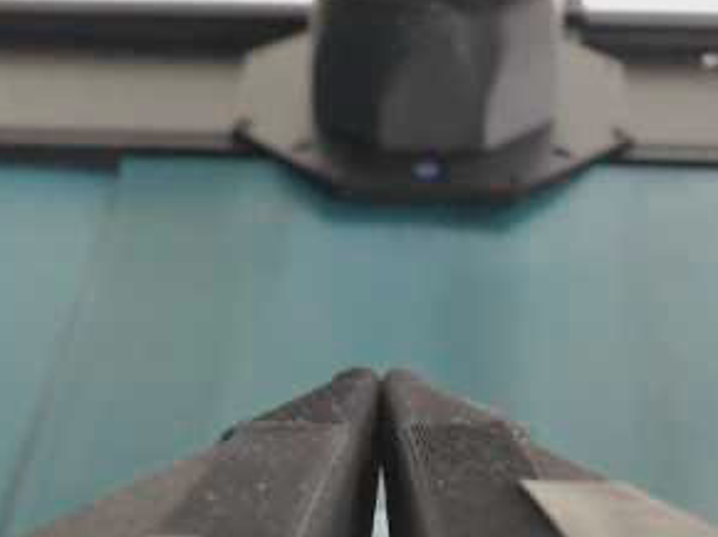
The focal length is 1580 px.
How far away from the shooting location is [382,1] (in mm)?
706

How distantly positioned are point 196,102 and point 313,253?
170 mm

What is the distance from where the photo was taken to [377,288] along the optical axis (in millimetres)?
657

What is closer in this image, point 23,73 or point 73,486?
point 73,486

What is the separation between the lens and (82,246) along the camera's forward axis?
693 millimetres

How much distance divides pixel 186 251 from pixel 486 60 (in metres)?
0.161

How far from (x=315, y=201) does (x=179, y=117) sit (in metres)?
0.113

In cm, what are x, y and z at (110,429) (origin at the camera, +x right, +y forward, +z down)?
(-9.0, 57.0, 5.8)

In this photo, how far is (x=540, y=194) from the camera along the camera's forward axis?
0.731 metres

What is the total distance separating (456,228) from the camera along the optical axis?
70.4cm

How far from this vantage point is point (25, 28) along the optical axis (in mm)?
902

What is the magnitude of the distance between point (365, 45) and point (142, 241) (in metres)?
0.135

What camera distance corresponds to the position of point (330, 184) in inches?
28.43

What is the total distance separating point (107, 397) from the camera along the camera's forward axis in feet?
1.931

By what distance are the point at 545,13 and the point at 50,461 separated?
1.064ft

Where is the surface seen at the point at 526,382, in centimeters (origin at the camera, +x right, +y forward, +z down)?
(6.3, 59.5, 4.3)

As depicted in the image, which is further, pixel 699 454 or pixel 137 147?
pixel 137 147

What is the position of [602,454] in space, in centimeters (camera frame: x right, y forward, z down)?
(8.7, 55.5, 6.6)

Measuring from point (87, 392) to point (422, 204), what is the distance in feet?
0.644

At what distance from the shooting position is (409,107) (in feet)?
2.378

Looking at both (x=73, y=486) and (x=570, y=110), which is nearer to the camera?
(x=73, y=486)
